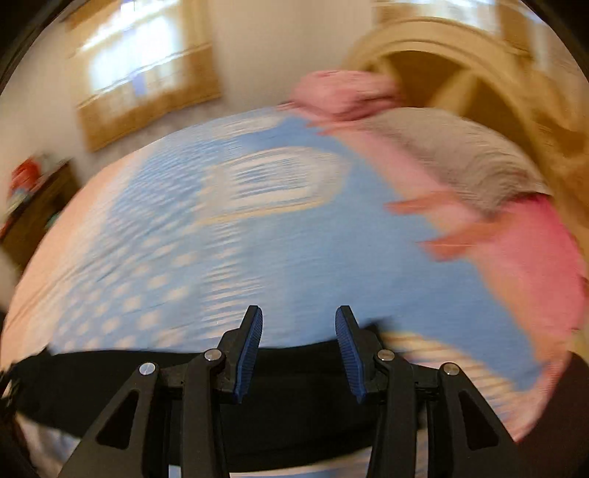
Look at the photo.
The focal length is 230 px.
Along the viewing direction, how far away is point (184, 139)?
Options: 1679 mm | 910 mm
910 mm
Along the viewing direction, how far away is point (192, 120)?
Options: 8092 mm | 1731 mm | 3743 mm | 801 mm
1731 mm
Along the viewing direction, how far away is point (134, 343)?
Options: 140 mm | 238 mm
238 mm
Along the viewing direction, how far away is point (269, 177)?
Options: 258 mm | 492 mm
492 mm
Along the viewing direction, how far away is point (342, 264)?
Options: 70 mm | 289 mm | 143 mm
289 mm
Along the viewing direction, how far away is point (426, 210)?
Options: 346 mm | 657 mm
346 mm
